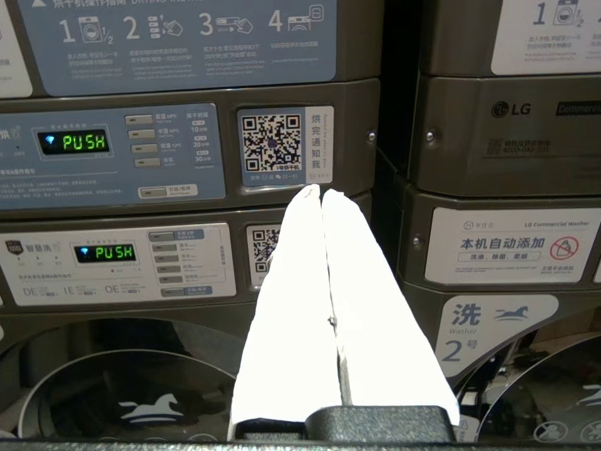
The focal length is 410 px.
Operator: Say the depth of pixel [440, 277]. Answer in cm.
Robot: 53.7 centimeters
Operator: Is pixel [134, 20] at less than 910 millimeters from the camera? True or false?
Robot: True
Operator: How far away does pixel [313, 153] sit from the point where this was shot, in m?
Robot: 0.451 meters
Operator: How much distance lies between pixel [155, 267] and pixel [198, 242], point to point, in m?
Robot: 0.064 meters
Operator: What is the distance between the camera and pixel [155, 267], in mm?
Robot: 492 millimeters
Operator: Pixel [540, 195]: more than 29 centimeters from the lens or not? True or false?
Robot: True
